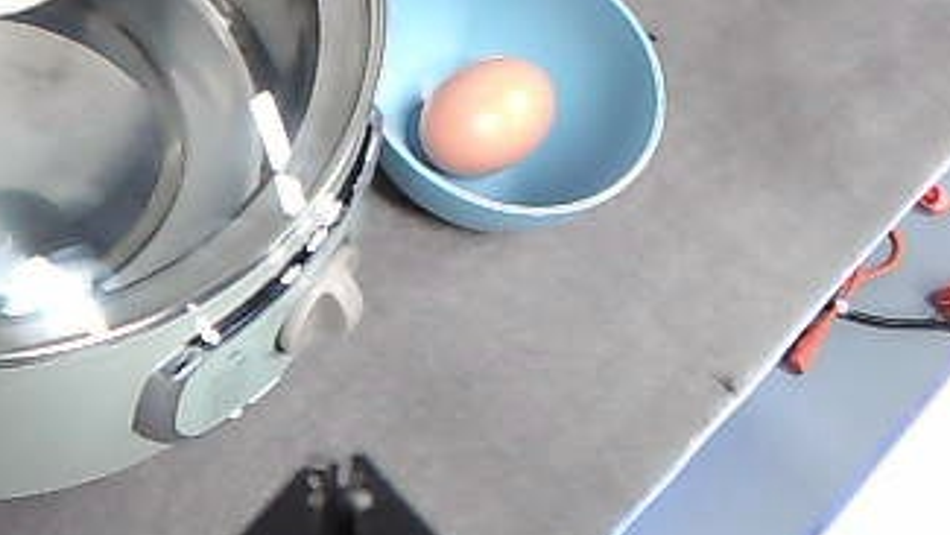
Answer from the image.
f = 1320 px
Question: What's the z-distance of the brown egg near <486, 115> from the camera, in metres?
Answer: approx. 0.505 metres

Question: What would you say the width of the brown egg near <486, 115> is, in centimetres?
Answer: approx. 5.2 centimetres

